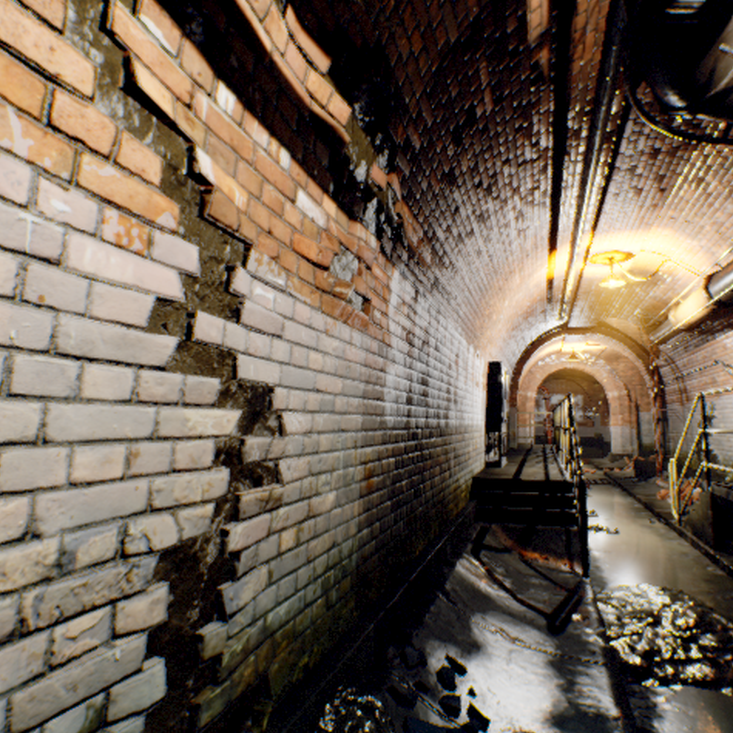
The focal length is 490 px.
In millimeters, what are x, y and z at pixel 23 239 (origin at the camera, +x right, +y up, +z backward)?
(-667, 252, -1034)

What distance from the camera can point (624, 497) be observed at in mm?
11640

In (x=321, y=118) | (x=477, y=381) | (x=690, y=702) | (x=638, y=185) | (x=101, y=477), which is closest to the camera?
(x=101, y=477)

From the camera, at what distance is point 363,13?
2.20m

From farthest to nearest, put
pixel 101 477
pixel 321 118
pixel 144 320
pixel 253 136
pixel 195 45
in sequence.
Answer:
pixel 321 118 > pixel 253 136 > pixel 195 45 > pixel 144 320 > pixel 101 477

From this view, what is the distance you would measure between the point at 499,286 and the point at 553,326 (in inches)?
313

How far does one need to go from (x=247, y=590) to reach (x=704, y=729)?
297 centimetres

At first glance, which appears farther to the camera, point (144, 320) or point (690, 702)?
point (690, 702)

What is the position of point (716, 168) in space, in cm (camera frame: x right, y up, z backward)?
(411, 232, -536)

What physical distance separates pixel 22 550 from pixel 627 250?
9.02 metres

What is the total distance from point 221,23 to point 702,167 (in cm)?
605

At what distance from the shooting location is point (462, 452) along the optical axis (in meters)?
6.31

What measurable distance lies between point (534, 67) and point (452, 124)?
89 centimetres

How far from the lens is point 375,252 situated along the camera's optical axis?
2837mm

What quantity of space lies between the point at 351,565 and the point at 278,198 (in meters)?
1.88

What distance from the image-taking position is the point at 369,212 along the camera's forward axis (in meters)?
2.78

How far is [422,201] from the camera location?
142 inches

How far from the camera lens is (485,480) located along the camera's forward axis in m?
7.09

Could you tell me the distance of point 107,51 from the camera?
1.18 metres

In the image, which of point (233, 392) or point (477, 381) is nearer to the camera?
point (233, 392)

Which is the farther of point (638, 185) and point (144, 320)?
point (638, 185)

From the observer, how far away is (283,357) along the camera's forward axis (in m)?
1.99

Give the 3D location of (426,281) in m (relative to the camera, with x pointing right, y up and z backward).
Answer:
(0.53, 0.73, -4.17)
